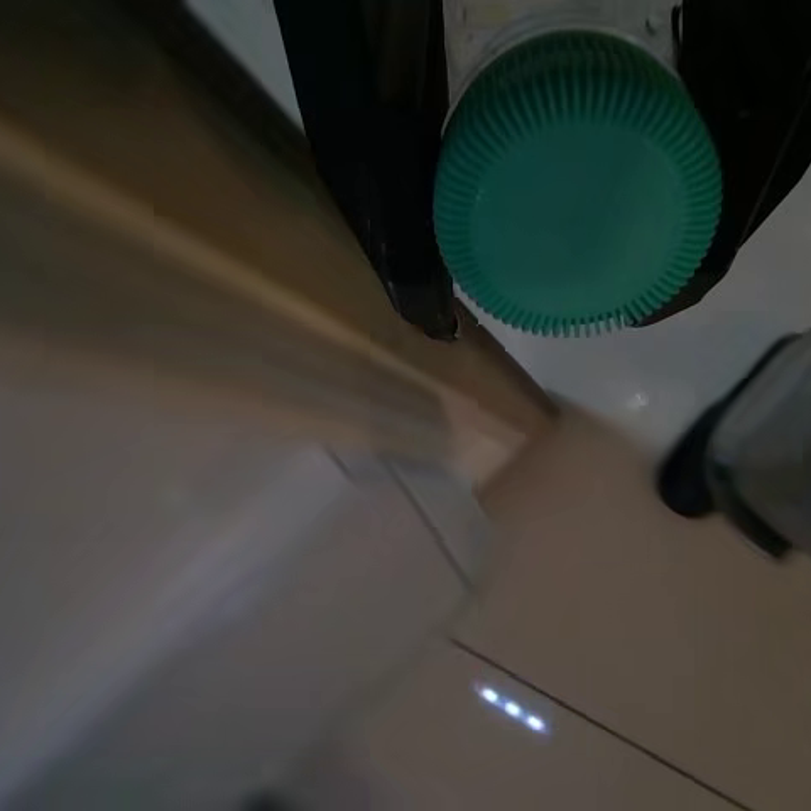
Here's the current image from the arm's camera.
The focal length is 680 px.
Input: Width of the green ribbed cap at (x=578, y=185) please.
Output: Roughly 0.031 m
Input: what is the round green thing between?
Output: the two black gripper fingers
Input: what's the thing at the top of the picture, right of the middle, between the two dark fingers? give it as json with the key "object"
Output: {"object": "green ribbed cap"}
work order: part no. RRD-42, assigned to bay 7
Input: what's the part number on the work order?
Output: RRD-42
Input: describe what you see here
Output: a gripper with two black fingers holds a round green ribbed cap above a blurry scene with a brownish tiled floor, a wooden-looking edge and a grey and black object off to the right.
